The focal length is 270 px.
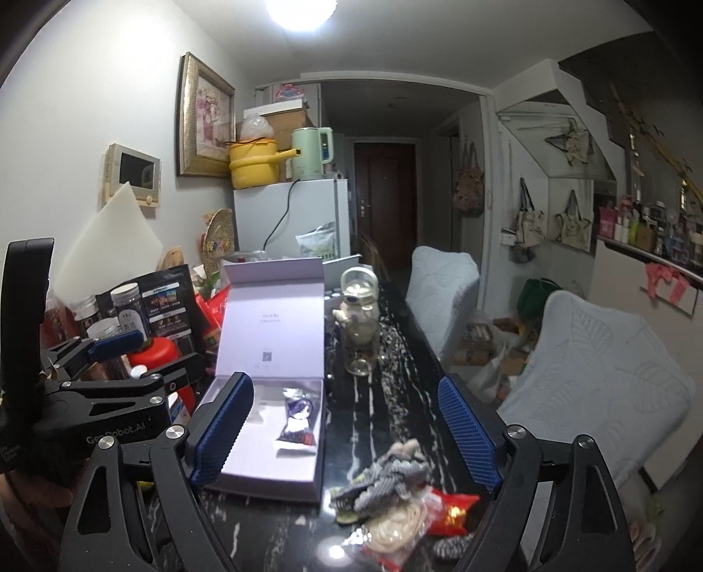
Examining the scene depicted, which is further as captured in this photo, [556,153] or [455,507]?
[556,153]

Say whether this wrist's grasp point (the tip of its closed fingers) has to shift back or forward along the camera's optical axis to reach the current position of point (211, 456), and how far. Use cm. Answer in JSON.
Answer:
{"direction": "back", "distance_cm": 6.0}

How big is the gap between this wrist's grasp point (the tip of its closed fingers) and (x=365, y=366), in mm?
487

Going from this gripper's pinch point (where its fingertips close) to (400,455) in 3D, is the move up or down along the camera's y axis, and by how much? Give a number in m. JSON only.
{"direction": "down", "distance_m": 0.170}

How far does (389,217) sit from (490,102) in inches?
100.48

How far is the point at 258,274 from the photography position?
57.9cm

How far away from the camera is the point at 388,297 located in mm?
1018

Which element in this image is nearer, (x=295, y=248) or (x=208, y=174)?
(x=208, y=174)

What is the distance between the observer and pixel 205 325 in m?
0.532

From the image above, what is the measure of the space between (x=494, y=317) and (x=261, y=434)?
2161 millimetres

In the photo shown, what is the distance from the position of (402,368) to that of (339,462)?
0.934 feet

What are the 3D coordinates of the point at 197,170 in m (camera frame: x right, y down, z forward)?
(-0.550, -0.479, 0.810)

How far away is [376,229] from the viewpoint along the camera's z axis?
397.8 centimetres

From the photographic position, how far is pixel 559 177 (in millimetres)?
1602

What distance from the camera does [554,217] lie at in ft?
5.657

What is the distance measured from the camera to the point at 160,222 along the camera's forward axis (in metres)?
0.674

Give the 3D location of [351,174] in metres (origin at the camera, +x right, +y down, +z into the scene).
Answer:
(0.070, -1.829, 3.669)

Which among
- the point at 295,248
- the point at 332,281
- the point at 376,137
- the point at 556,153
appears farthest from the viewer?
the point at 376,137

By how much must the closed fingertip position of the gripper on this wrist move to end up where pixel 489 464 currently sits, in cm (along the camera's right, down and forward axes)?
(4.4, 1.5, -6.5)

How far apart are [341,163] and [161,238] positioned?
3415 mm

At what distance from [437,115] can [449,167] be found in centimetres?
72.7

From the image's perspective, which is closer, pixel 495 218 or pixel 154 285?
pixel 154 285

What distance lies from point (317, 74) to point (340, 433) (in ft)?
6.401

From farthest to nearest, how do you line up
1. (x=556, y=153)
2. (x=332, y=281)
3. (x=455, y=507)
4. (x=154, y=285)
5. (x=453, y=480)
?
(x=556, y=153), (x=332, y=281), (x=154, y=285), (x=453, y=480), (x=455, y=507)

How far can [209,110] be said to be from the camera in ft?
2.609

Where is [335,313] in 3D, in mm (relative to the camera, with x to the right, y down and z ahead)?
(-28, 36, 692)

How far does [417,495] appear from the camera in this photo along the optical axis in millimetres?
294
